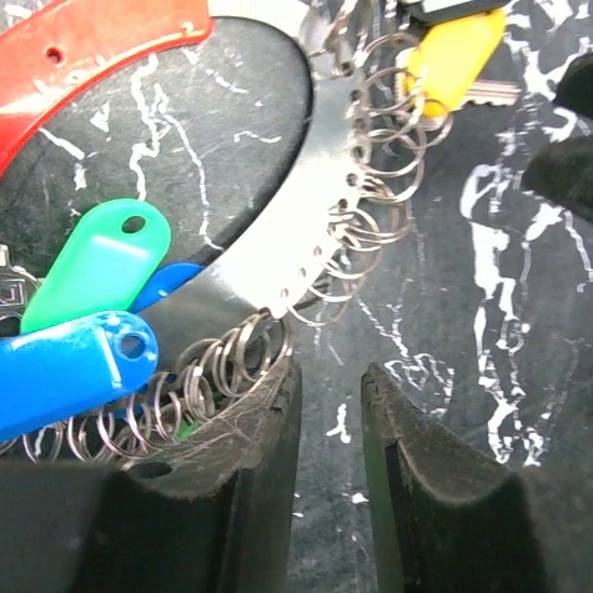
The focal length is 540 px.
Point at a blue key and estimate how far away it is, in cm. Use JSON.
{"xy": [36, 377], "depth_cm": 12.4}
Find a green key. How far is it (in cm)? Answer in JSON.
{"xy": [116, 246], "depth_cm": 12.6}
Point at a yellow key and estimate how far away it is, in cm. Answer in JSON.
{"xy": [458, 44], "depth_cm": 16.9}
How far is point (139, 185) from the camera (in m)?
0.140
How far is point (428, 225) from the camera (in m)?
0.188
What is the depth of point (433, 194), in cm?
18.6
